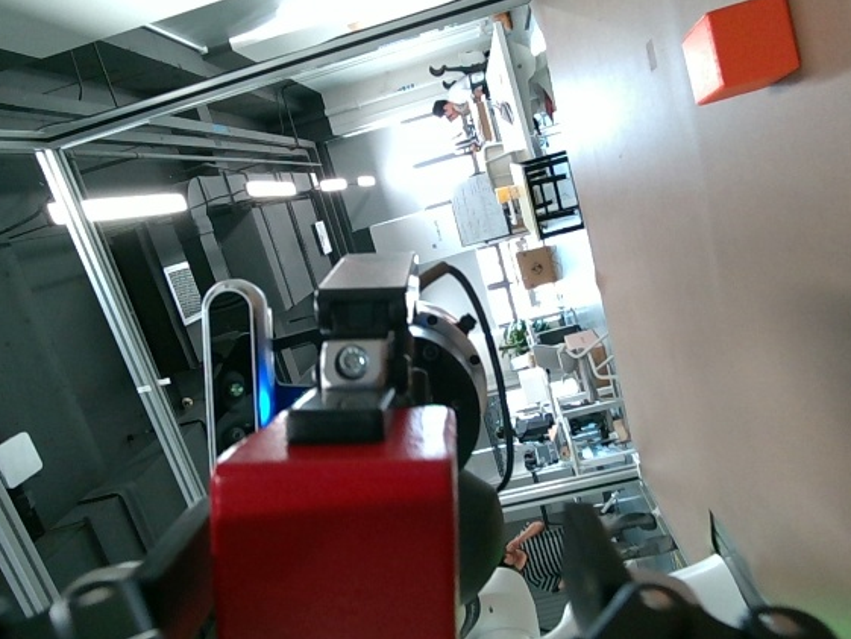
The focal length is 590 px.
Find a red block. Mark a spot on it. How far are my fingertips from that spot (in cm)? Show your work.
Where the fingertips would meet: at (401, 516), depth: about 16.4 cm
Red block: at (742, 46), depth: about 36.3 cm
Forward = object depth - fingertip depth = 36.3 - 16.4 = 19.9 cm
Right of the fingertips: about 19.9 cm
Down from the fingertips: about -22.0 cm
Total distance = sqrt(forward^2 + right^2 + down^2) = sqrt(19.9^2 + 19.9^2 + (-22.0)^2) = 35.7 cm
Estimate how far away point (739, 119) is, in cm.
46.1
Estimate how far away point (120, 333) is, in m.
1.562
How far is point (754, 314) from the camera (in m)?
0.522
